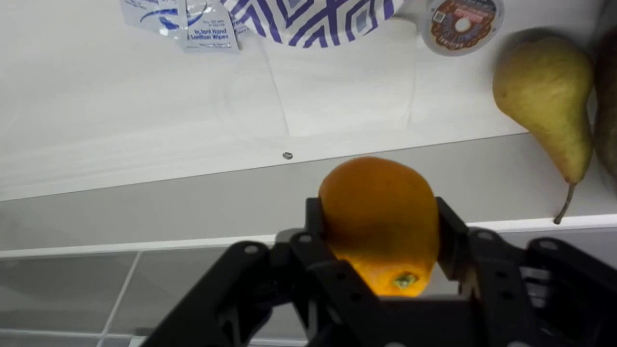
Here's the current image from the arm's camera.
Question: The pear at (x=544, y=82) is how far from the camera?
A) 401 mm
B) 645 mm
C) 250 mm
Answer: C

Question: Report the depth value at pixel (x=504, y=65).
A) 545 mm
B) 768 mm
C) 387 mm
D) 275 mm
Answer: D

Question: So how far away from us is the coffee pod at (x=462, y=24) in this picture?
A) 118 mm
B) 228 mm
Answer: B

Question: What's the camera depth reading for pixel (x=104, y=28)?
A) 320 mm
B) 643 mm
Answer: A

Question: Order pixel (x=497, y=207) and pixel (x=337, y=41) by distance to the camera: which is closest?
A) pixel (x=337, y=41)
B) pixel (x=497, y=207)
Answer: A

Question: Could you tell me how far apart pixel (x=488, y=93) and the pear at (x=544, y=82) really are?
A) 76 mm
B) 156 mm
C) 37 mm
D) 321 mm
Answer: A

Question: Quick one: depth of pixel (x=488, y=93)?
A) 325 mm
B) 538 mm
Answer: A

